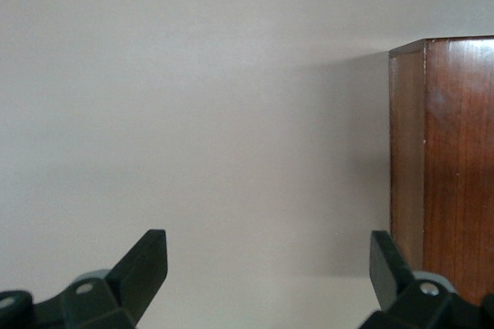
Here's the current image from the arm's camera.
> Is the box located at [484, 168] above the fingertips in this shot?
yes
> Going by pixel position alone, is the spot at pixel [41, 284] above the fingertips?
no
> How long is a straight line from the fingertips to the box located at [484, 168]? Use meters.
0.314
